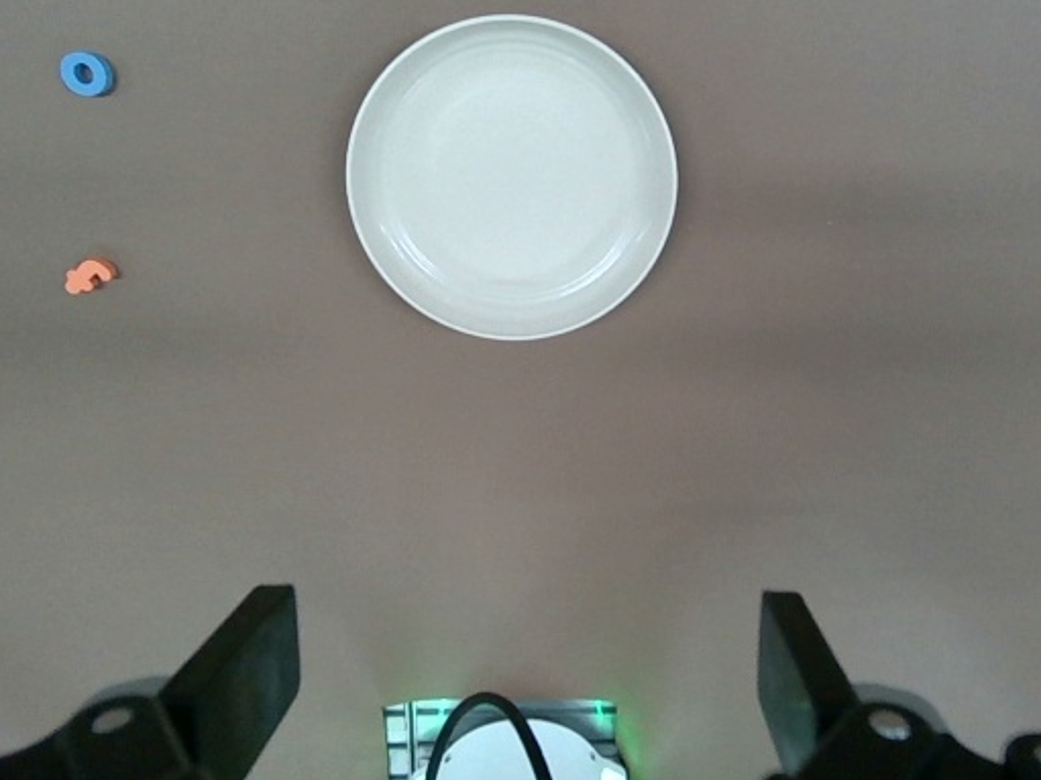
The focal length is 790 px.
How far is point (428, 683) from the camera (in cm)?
65.1
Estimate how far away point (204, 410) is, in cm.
54.5
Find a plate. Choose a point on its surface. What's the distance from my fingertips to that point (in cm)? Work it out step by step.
Where the fingertips would meet: at (535, 607), depth ≈ 16.4 cm
Plate: at (512, 165), depth ≈ 48.9 cm
Ahead = object depth - fingertip depth = 48.9 - 16.4 = 32.5 cm
Right of the fingertips ≈ -3.6 cm
Down from the fingertips ≈ -15.6 cm
Total distance = √(ahead² + right² + down²) = √(32.5² + (-3.6)² + (-15.6)²) = 36.2 cm
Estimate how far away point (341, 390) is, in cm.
54.4
